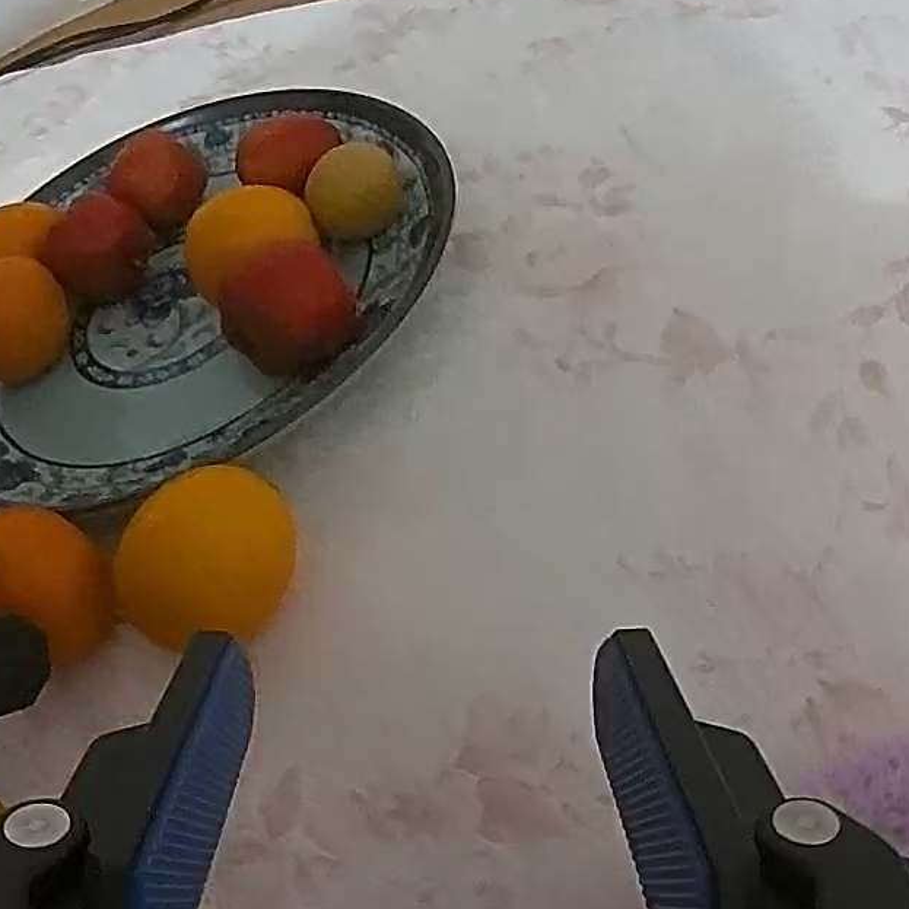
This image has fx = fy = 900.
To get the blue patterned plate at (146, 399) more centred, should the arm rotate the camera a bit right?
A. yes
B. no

B

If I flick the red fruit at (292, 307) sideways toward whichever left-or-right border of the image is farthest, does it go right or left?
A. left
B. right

B

